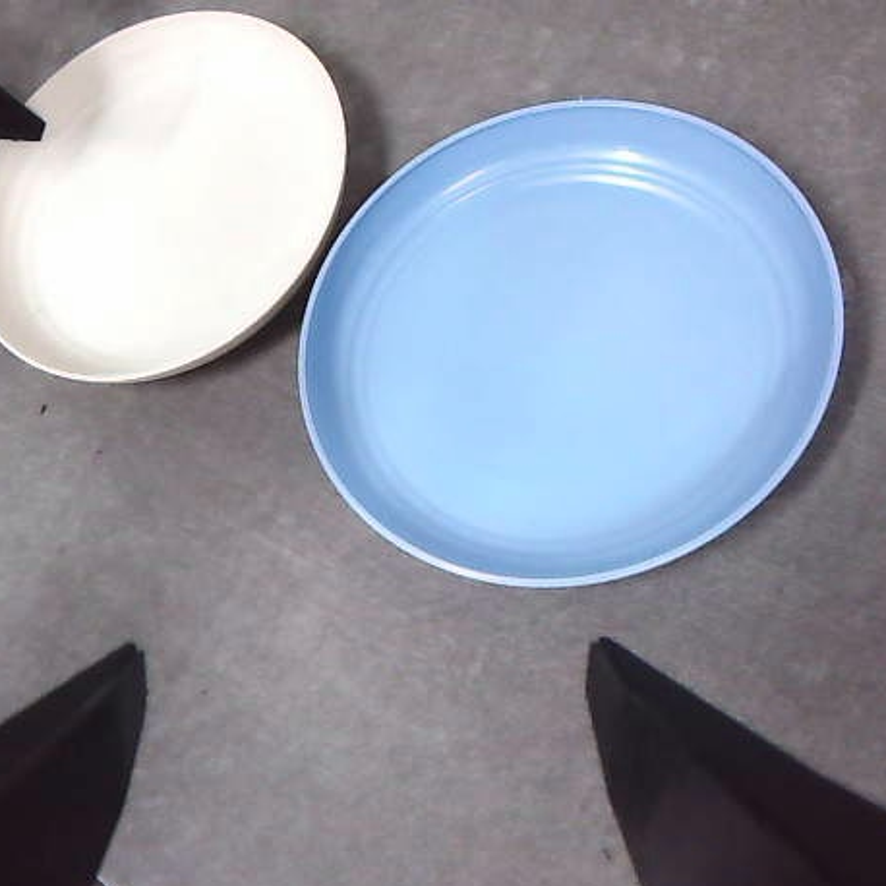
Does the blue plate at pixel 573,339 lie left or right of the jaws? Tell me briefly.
Pretty sure it's right.
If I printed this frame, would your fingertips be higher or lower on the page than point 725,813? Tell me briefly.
In the frame, the fingertips appear higher than point 725,813.
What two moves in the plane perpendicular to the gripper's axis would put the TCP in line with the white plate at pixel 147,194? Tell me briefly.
Move 4.3 inches to the left and 1.5 inches up.
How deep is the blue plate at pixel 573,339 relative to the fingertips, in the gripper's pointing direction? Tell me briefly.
9.2 inches from the fingertips.
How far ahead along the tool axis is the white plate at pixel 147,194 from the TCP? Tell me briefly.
14.0 inches or so.
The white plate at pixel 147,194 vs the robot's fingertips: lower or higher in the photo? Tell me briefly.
In the photo, the white plate at pixel 147,194 appears higher than the robot's fingertips.
